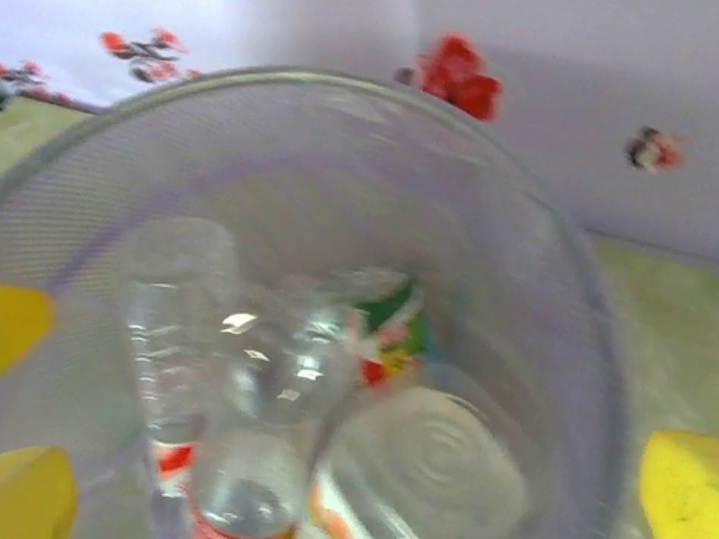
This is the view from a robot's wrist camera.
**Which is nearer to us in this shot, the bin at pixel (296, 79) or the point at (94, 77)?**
the bin at pixel (296, 79)

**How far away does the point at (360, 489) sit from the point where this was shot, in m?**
0.225 metres

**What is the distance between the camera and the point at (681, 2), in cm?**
33.3 centimetres

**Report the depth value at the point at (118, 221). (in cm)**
29.2 centimetres

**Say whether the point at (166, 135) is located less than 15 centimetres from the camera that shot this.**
no

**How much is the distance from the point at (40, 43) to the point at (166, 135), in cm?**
46.3 centimetres

